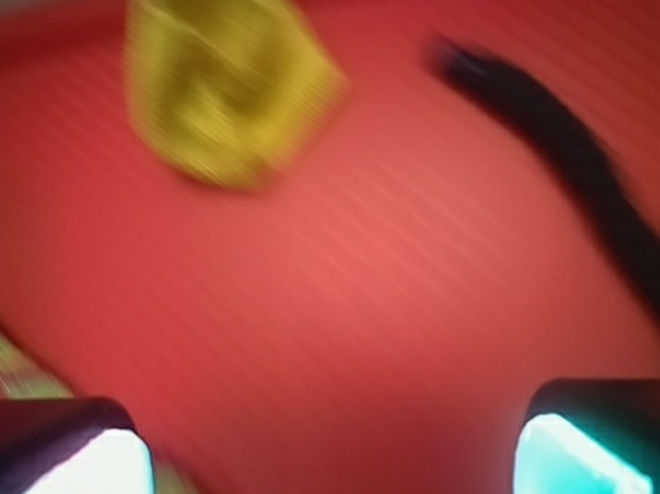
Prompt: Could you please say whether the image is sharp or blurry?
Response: The image is quite blurry.

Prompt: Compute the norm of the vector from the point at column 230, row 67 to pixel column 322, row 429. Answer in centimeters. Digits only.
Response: 14.7

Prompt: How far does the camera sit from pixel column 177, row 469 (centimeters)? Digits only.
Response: 18.1

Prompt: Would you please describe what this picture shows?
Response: A close view of a red surface shows a crumpled yellow object, a long black object and part of a pale patterned item at the left edge, with two dark gripper fingers with bright tips at the bottom corners.

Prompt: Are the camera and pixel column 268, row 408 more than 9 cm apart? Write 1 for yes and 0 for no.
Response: 1

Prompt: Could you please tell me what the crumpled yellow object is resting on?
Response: The crumpled yellow object is resting on a red surface.

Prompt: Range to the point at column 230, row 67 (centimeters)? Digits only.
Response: 19.3

